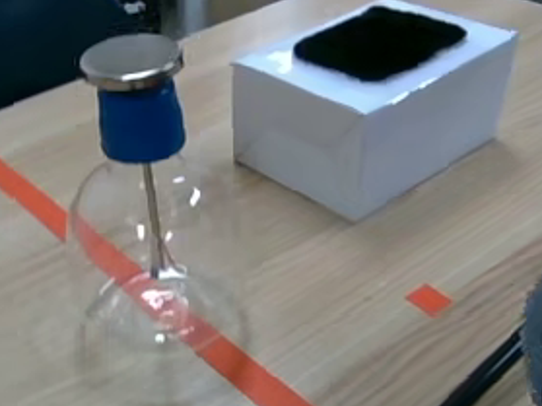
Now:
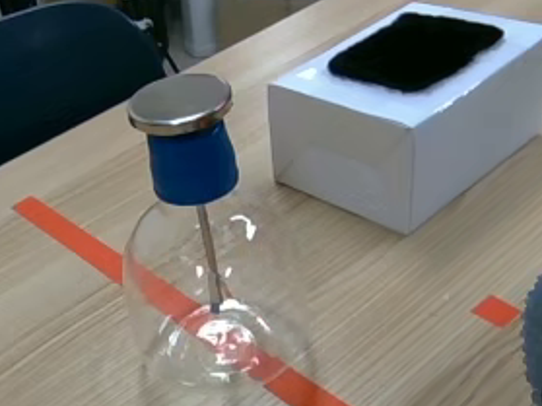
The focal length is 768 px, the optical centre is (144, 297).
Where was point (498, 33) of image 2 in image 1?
[461, 33]
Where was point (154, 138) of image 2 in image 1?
[105, 94]
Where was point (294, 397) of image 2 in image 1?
[223, 365]
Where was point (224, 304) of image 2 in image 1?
[166, 271]
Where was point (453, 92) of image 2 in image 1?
[410, 84]
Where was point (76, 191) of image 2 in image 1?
[38, 153]
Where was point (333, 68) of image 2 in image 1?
[297, 52]
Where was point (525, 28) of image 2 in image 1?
[488, 31]
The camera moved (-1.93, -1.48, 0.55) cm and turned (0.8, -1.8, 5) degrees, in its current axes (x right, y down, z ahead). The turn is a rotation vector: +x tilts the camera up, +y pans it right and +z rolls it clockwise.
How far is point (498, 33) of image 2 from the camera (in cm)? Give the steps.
Same point in image 1: (461, 33)
Lens distortion: small
With the camera's turn undone = (461, 33) rotated by (-0.8, 1.8, -5) degrees = (464, 14)
Parallax in x = 464 − 498 = -34 px
Pixels from centre = 464 − 144 = 320 px
Depth = (focal length × move right − pixels from centre × move ahead) ÷ parallax = (768 × (-1.93) − 320 × 0.55) ÷ (-34) = (-1482.24 − 176) ÷ (-34) = -1658.24 ÷ (-34) = 48.8 cm
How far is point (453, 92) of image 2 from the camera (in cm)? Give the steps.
Same point in image 1: (410, 84)
Lens distortion: small
With the camera's turn undone = (410, 84) rotated by (-0.8, 1.8, -5) degrees = (417, 70)
Parallax in x = 417 − 453 = -36 px
Pixels from centre = 417 − 144 = 273 px
Depth = (focal length × move right − pixels from centre × move ahead) ÷ parallax = (768 × (-1.93) − 273 × 0.55) ÷ (-36) = (-1482.24 − 150.15) ÷ (-36) = -1632.39 ÷ (-36) = 45.3 cm
